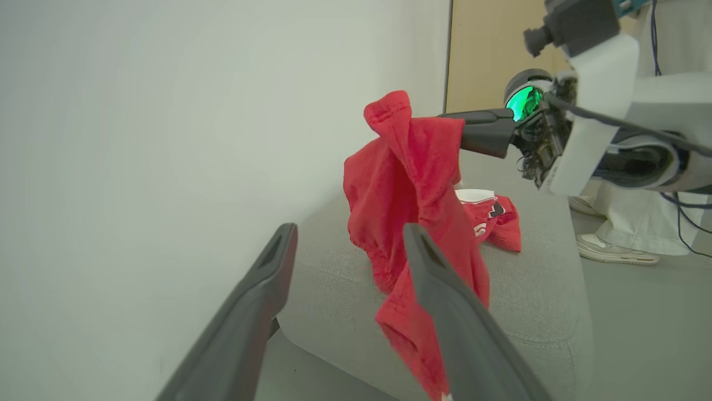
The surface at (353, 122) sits 87.4 centimetres from the camera.
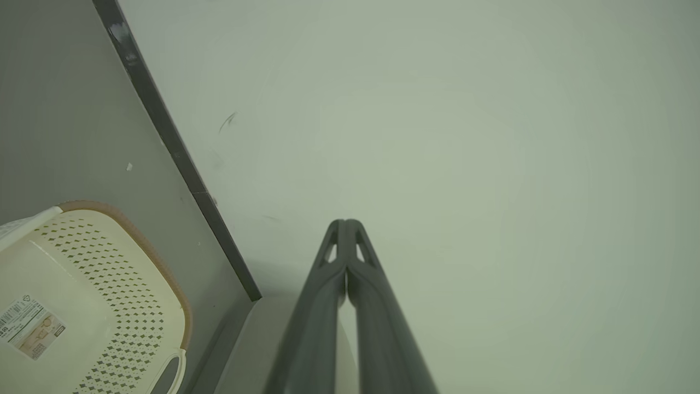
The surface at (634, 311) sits 69.6 centimetres from the camera.
